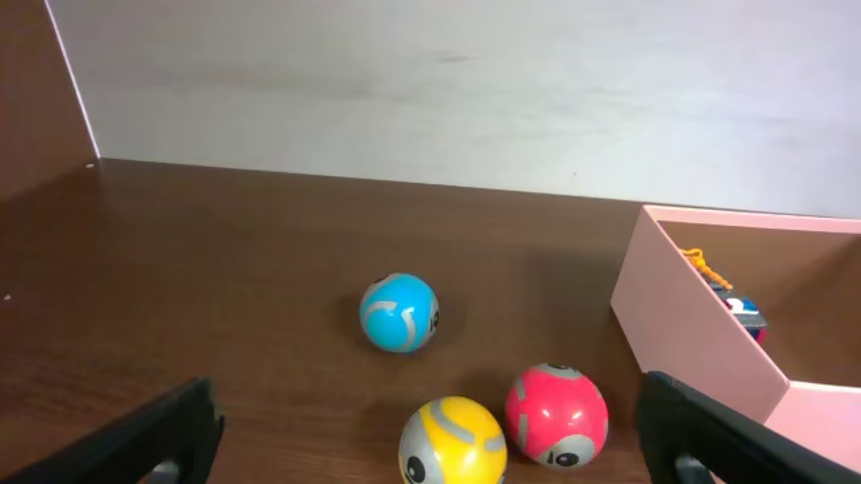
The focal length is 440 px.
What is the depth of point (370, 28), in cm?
55.0
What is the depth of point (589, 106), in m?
0.567
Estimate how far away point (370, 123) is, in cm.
60.8
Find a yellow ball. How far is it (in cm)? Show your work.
Location: (452, 452)
Opposite edges: (401, 440), (503, 440)
Size in the image = 503 - 401 = 102 px
Actual size: about 5.5 cm
Depth = focal length * actual size / size in the image = 440 * 5.5 / 102 = 23.7 cm
